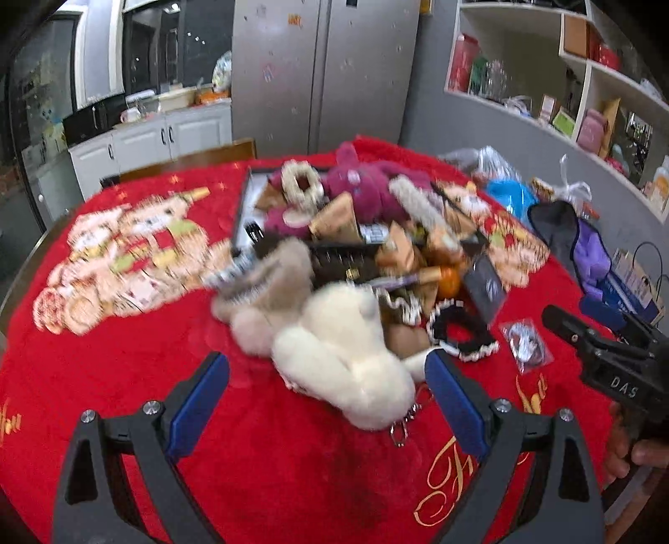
the depth at the fluffy white plush toy at x=351, y=356?
Approx. 5.9 inches
Say the depth of the red tablecloth at x=126, y=377.
Approx. 6.4 inches
I need to know which of the surface at x=144, y=312 and the surface at x=532, y=255 is farther from the camera.
The surface at x=532, y=255
Depth reading at the surface at x=197, y=391?
Approx. 3.1 inches
